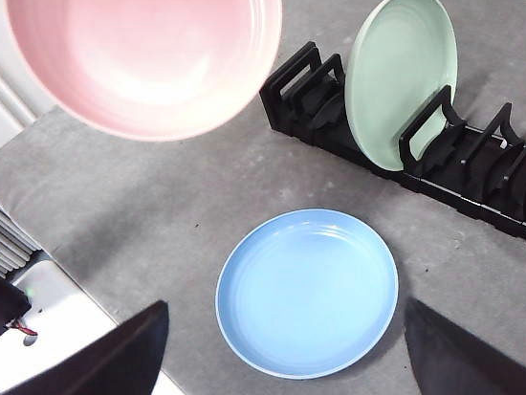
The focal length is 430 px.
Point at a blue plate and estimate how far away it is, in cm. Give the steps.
Position in the image: (308, 289)
Endpoints: (215, 294), (398, 294)
Size in the image = 398 - 215 = 183 px
True size: about 19.6 cm
Depth = focal length * true size / size in the image = 430 * 19.6 / 183 = 46.1 cm
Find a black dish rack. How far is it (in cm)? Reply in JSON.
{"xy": [450, 164], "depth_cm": 52.2}
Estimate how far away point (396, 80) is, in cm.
50.1
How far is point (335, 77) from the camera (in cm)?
63.8
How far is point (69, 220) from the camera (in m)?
0.65
